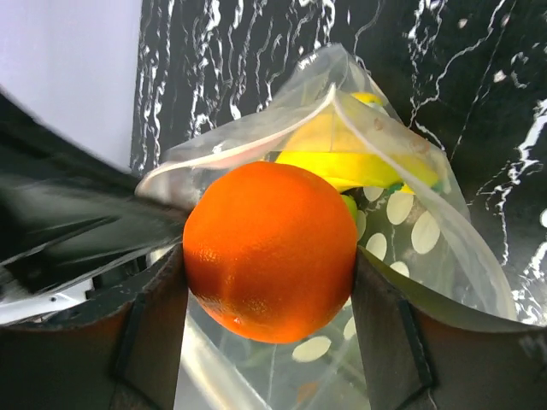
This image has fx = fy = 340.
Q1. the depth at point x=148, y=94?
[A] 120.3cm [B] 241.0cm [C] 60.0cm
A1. C

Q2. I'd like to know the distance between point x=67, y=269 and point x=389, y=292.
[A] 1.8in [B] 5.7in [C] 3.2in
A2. B

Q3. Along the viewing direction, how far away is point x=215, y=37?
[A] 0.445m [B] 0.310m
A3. A

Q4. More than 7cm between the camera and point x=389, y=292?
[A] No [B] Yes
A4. B

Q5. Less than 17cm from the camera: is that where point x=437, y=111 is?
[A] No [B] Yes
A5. A

